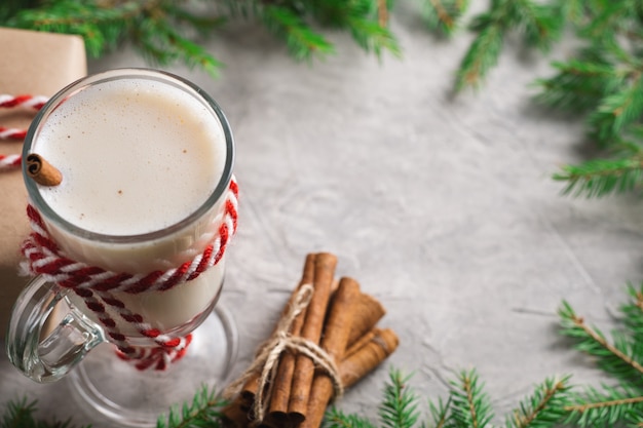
Q: Work out how long the cinnamon stick at 289,357 is.
A: 2.8 inches.
Q: how wide the creamy eggnog drink is?
A: 2.7 inches.
Q: Give your best guess for how wide the glass mug handle is.
A: 1.3 inches.
